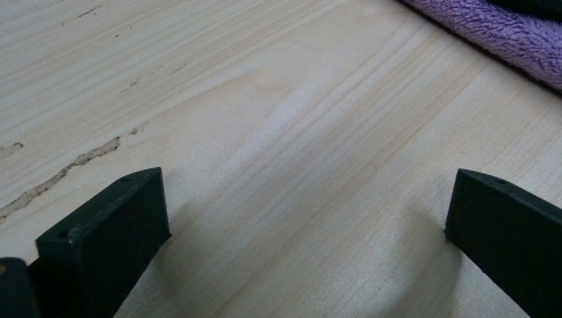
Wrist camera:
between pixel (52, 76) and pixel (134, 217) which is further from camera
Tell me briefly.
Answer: Between pixel (52, 76) and pixel (134, 217), the object deeper in the scene is pixel (52, 76).
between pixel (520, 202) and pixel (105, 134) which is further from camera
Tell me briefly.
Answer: Between pixel (520, 202) and pixel (105, 134), the object deeper in the scene is pixel (105, 134).
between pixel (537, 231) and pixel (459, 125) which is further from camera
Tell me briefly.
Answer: Between pixel (537, 231) and pixel (459, 125), the object deeper in the scene is pixel (459, 125).
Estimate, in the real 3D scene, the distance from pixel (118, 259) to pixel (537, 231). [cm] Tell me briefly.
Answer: The estimated distance from pixel (537, 231) to pixel (118, 259) is 9.0 centimeters.
